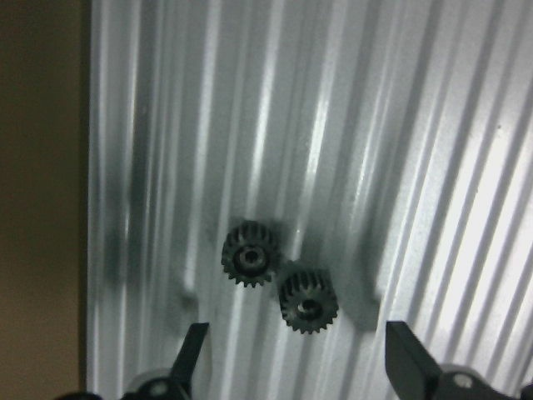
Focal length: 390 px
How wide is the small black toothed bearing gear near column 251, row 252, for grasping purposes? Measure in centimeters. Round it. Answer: 2 centimeters
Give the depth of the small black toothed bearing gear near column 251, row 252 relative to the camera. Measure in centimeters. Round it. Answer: 14 centimeters
